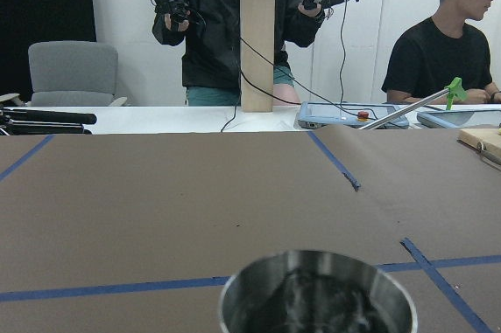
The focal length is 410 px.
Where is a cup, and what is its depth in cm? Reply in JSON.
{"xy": [310, 318], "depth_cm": 12.4}
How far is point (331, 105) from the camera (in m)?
1.26
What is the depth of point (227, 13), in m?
1.51
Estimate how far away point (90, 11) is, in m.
2.10
